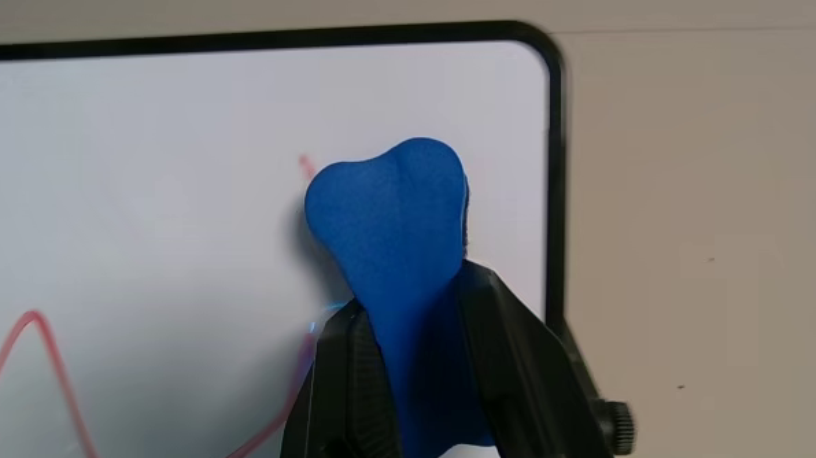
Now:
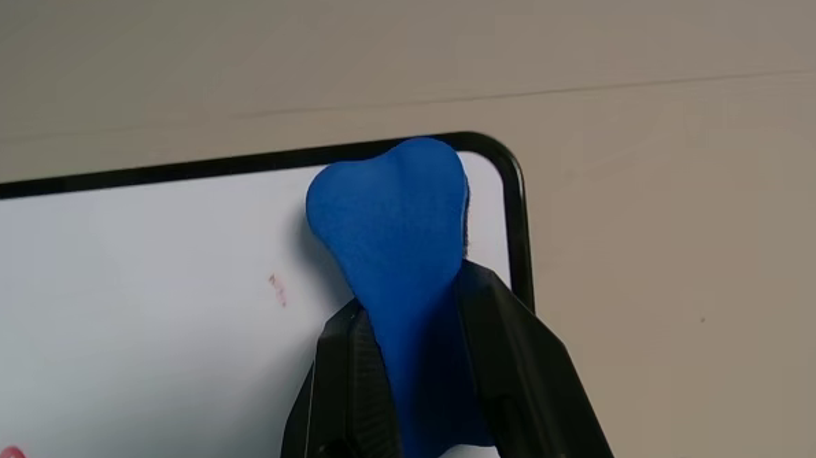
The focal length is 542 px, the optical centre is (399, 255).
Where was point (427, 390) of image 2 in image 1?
moved
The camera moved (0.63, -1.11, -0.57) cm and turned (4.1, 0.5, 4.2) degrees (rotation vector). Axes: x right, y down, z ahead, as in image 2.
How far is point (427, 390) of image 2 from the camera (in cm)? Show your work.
Same point in image 1: it moved, so can't triangulate
Depth ≈ 12.6 cm
